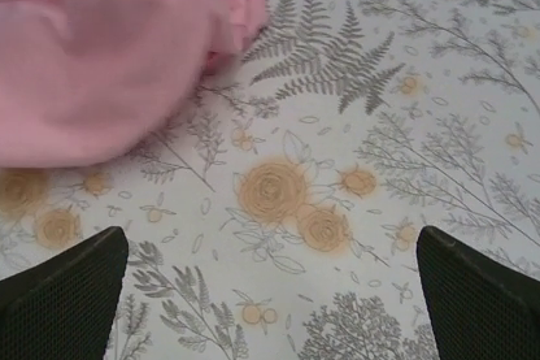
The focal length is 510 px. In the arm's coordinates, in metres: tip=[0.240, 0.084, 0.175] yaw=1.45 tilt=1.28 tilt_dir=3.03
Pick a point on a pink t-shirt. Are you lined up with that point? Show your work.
Pink t-shirt: pixel (69, 37)
Spot straight below the gripper: (289, 316)
Error right in the picture ≈ -0.115 m
Error up in the picture ≈ 0.136 m
Picture right, in the arm's axes = (cos(yaw), sin(yaw)) = (cos(1.45), sin(1.45)) = (0.121, 0.993)
Picture up, in the arm's axes = (-sin(yaw), cos(yaw)) = (-0.993, 0.121)
Move = error right * picture right + error up * picture up = -0.115 * (0.121, 0.993) + 0.136 * (-0.993, 0.121) = (-0.149, -0.098) m
Goal = tip + move = (0.240, 0.084) + (-0.149, -0.098) = (0.091, -0.014) m
Distance to move = sqrt((-0.149)^2 + (-0.098)^2) = 0.178 m
Lined up (within 0.02 m)? 0.178 >= 0.02, so no
